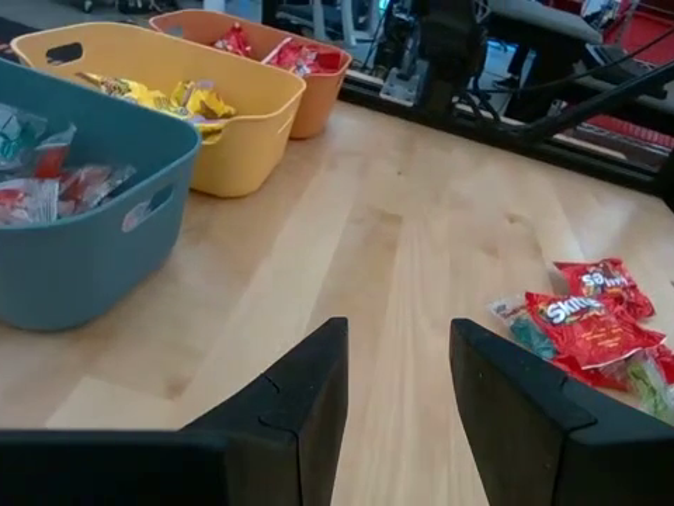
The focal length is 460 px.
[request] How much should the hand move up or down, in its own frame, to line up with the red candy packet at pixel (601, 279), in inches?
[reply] down by 3.7
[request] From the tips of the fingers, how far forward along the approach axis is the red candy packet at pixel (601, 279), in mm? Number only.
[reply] 262
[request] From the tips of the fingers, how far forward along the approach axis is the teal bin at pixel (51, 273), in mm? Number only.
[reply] 93
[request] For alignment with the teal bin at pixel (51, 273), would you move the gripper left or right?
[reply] left
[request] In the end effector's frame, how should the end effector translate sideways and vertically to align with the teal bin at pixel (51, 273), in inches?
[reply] left by 6.0 / down by 0.8
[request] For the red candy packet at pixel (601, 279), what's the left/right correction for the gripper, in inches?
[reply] right by 7.5
